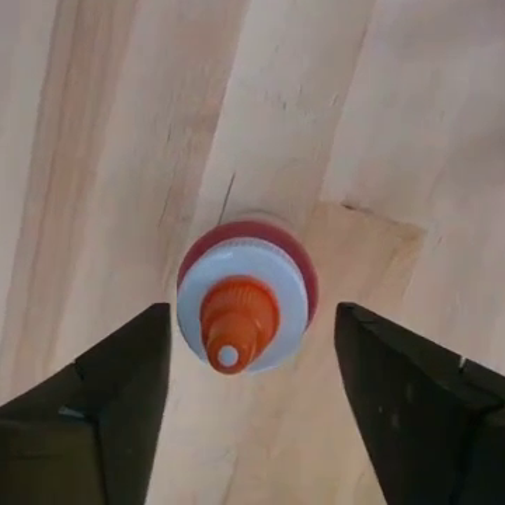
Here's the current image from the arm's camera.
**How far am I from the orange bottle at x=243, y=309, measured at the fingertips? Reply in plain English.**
The orange bottle at x=243, y=309 lies roughly 1.1in from the fingertips.

